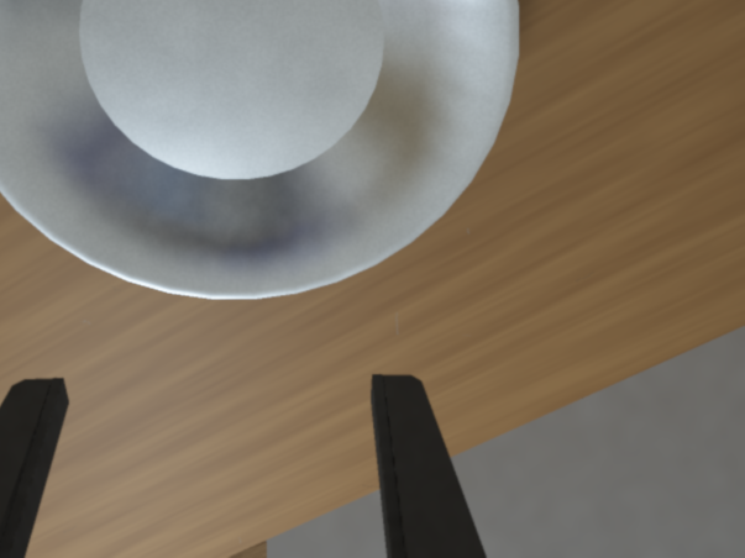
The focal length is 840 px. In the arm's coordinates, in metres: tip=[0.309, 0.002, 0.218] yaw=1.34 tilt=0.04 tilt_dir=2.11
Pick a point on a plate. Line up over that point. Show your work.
Plate: at (227, 73)
Spot straight below the gripper: (240, 21)
Error right in the image ≈ -0.004 m
Error up in the image ≈ -0.014 m
Image right, in the arm's axes = (cos(yaw), sin(yaw)) = (cos(1.34), sin(1.34)) = (0.229, 0.973)
Image up, in the arm's axes = (-sin(yaw), cos(yaw)) = (-0.973, 0.229)
Move = error right × image right + error up × image up = -0.004 × (0.229, 0.973) + (-0.014) × (-0.973, 0.229) = (0.013, -0.007) m
New position = tip + move = (0.309, 0.002) + (0.013, -0.007) = (0.322, -0.005) m
Distance to move = √(0.013² + (-0.007)²) = 0.015 m
Lined up before moving (within 0.02 m)? 0.015 < 0.02, so yes
